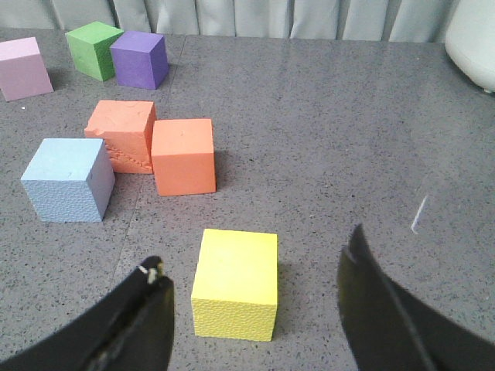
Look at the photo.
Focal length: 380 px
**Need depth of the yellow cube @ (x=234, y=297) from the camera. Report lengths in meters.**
The yellow cube @ (x=234, y=297) sits about 0.264 m away.

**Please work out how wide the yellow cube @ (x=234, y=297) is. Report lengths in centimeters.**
Close to 5.9 cm.

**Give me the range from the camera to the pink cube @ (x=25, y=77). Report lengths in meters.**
Roughly 0.530 m from the viewpoint.

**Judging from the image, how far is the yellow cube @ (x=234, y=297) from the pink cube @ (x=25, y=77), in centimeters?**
Somewhere around 45.5 cm.

